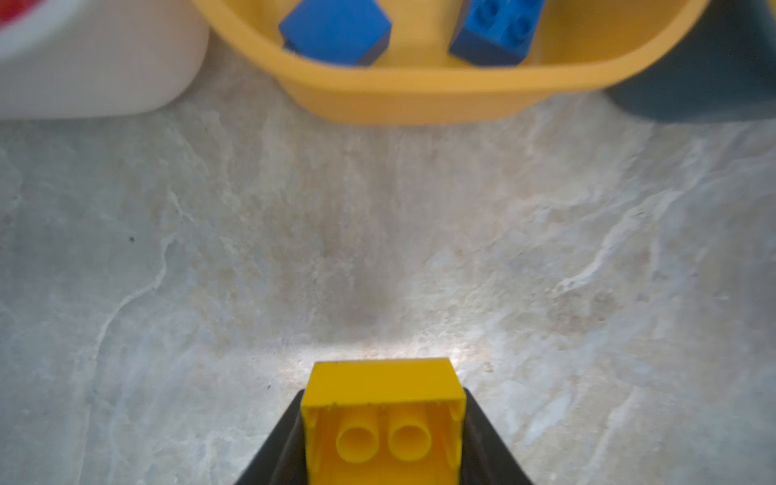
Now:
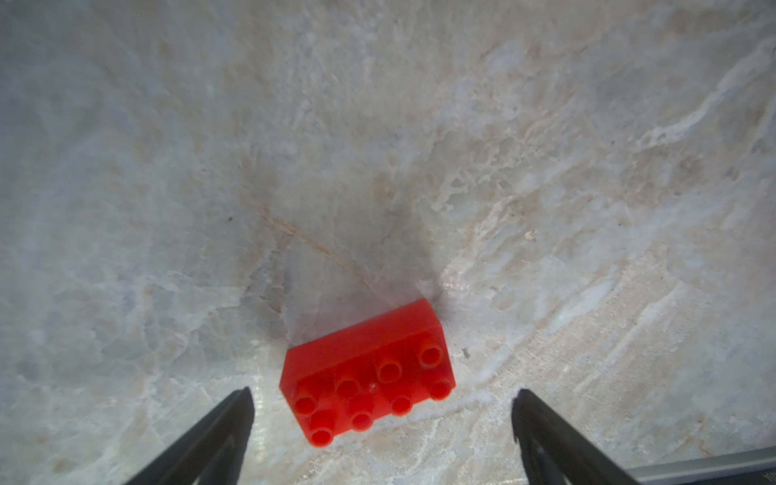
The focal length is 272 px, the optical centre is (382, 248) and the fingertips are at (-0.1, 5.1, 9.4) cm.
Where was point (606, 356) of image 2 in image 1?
[589, 461]
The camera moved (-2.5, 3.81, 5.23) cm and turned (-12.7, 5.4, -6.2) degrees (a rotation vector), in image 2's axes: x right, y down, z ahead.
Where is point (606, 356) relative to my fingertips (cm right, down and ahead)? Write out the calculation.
Match in image 1: (589, 461)
Lens distortion: small
Corrected for the turn = (589, 461) rotated by (12.7, -5.4, 6.2) degrees = (511, 384)
Shift in x = 511 - 606 = -95 px
Pixels from centre = 511 - 382 = 129 px
Depth = (focal length × move right - pixels from centre × move ahead) / shift = (272 × (-2.5) - 129 × 5.23) / (-95) = (-680 - 674.67) / (-95) = -1354.67 / (-95) = 14.3 cm
Right of the camera ≈ 11.9 cm
Down from the camera ≈ 5.3 cm
From the fingertips = (right, down, depth) - fingertips = (11.9, 5.3, 14.3) - (-0.1, 5.1, 9.4) = (12.0, 0.2, 4.9) cm
Between the fingers? no
